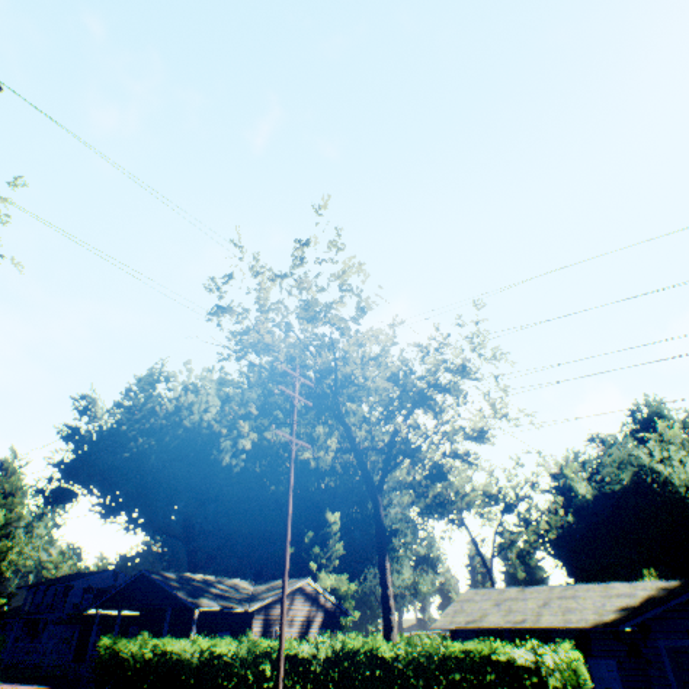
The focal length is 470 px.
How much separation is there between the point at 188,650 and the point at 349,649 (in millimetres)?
7056

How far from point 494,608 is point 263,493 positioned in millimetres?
32586

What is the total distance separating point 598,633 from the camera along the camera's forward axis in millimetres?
23569

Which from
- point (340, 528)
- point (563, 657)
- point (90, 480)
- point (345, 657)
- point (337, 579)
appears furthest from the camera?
point (90, 480)

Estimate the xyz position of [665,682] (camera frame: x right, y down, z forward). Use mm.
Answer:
(11823, 12529, 17962)

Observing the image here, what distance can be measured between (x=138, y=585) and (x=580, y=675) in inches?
1123

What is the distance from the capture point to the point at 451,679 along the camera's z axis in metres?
14.4

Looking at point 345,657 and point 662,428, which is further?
point 662,428

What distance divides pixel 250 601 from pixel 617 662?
71.0 feet

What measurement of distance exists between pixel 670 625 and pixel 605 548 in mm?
38830

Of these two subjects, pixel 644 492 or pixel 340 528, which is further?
pixel 340 528

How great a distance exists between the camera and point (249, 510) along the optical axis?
178 ft

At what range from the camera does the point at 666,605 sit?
18.4m

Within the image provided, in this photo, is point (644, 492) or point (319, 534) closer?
point (644, 492)

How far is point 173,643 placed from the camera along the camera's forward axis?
1854 cm

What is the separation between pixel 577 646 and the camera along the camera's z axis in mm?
23794

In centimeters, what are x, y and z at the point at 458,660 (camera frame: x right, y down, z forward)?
(308, 863, 1306)

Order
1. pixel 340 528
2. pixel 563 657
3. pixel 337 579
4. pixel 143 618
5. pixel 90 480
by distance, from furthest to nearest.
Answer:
pixel 90 480 → pixel 340 528 → pixel 337 579 → pixel 143 618 → pixel 563 657

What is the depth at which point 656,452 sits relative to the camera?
47926 mm

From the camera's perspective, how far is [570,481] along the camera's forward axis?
55.3 m

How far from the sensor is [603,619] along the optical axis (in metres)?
23.2

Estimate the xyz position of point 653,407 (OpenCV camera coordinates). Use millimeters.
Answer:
(47038, 9766, 72594)

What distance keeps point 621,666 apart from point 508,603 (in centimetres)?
634
